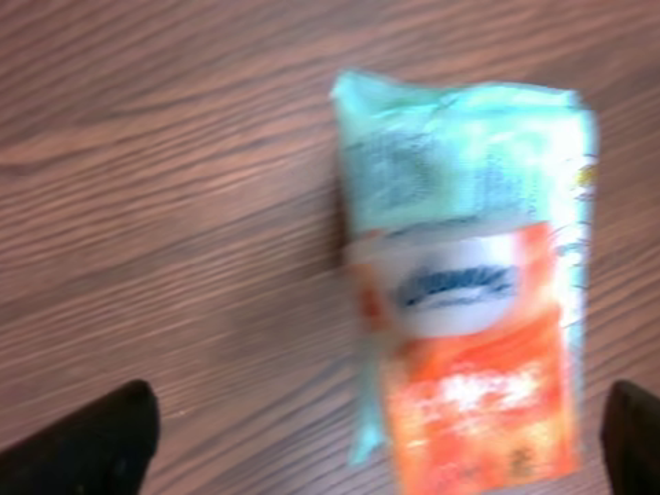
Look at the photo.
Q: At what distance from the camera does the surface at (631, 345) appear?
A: about 242 millimetres
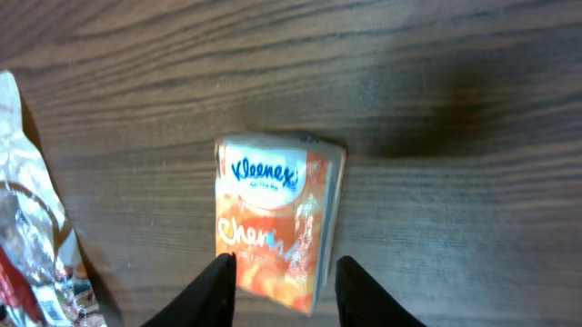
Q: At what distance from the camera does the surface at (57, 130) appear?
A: about 205 millimetres
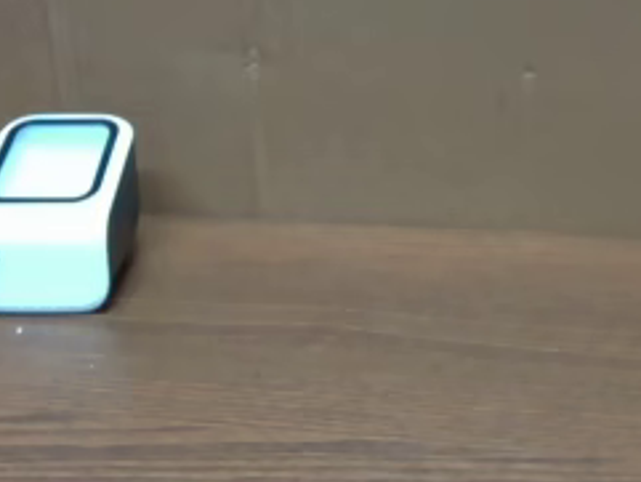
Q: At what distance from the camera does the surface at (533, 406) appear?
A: about 420 millimetres
